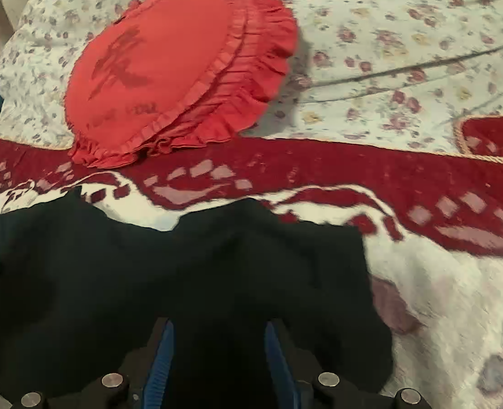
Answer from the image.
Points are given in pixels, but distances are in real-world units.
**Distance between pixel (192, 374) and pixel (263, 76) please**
about 33.8 centimeters

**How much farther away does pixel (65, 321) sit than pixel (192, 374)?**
about 2.5 centimeters

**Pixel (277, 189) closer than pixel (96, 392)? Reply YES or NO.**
NO

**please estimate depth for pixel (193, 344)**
about 13.2 centimeters

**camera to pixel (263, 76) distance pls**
about 34.0 centimeters

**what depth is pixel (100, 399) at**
about 5.3 centimeters

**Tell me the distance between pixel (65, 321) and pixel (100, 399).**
about 13.3 centimeters

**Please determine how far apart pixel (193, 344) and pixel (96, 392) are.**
about 8.0 centimeters

